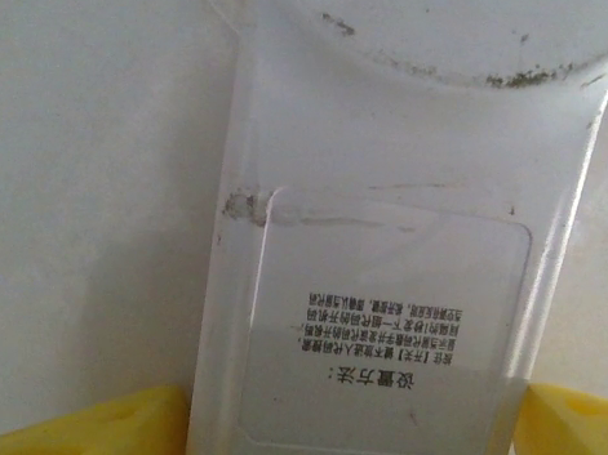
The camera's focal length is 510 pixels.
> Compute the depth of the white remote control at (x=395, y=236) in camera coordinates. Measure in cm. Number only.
7
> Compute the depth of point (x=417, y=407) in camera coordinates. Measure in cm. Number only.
8
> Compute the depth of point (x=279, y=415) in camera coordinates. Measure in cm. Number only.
8
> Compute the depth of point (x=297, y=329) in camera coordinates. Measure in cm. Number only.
8
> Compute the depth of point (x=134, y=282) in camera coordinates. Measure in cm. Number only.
9
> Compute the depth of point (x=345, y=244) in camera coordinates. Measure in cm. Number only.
7
